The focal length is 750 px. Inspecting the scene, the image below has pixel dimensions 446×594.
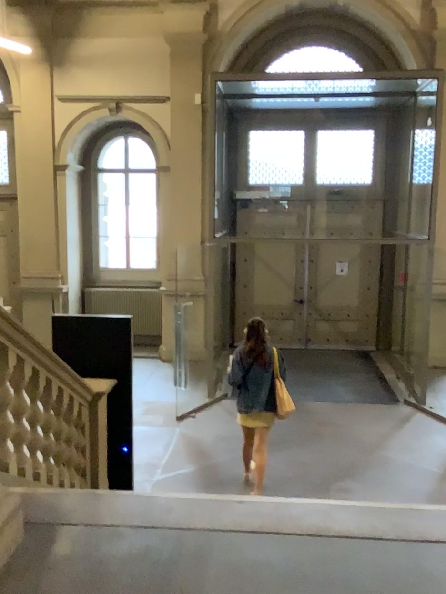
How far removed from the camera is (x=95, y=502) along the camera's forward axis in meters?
3.69

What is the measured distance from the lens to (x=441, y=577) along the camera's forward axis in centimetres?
300

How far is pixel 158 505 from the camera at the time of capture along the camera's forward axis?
12.0 feet

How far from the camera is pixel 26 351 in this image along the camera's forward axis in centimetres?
444

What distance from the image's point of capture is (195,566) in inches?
120

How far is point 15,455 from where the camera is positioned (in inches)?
181

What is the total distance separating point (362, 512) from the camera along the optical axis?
357cm

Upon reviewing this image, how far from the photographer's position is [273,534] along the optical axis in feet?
11.0
